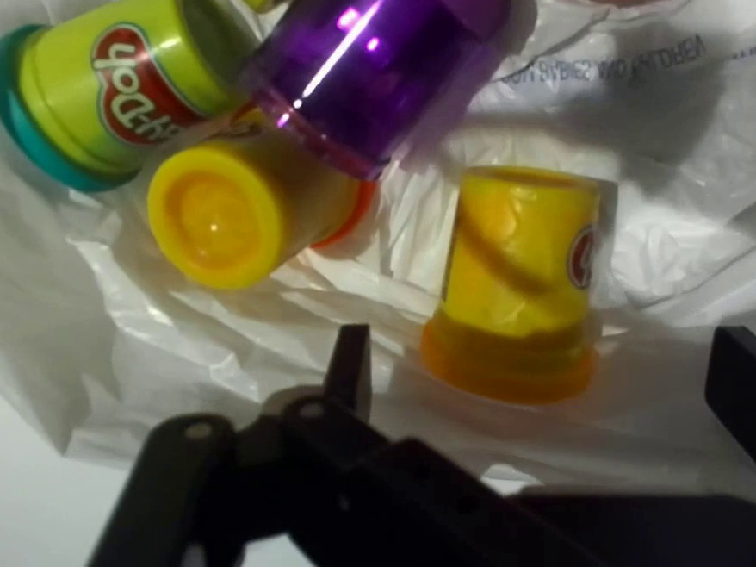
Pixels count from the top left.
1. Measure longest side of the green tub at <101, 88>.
Somewhere around 6.4cm.
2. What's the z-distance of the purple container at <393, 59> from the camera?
Depth: 14.3cm.
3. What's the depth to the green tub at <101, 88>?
Somewhere near 16.1cm.
